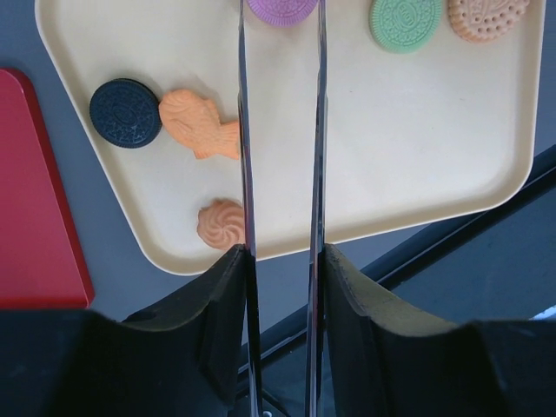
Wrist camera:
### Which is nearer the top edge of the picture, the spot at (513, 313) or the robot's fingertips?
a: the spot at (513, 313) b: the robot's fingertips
b

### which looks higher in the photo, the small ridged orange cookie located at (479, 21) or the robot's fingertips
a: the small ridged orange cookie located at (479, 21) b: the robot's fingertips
a

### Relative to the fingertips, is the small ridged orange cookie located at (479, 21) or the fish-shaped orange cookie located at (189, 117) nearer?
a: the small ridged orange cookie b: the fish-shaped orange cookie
b

